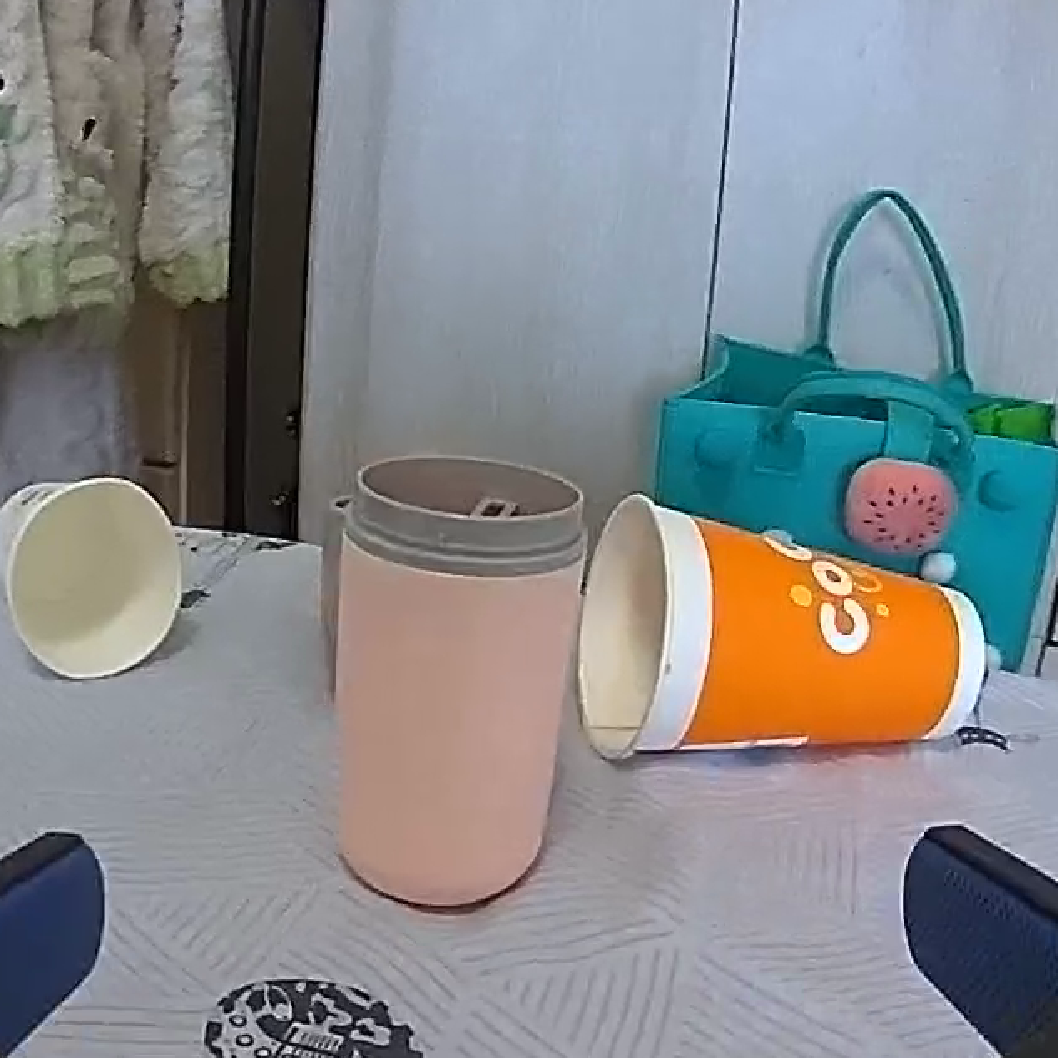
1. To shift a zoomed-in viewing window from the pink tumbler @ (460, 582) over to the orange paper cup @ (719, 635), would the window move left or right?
right
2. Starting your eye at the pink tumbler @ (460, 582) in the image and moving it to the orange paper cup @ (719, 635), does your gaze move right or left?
right
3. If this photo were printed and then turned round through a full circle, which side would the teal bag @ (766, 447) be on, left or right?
right
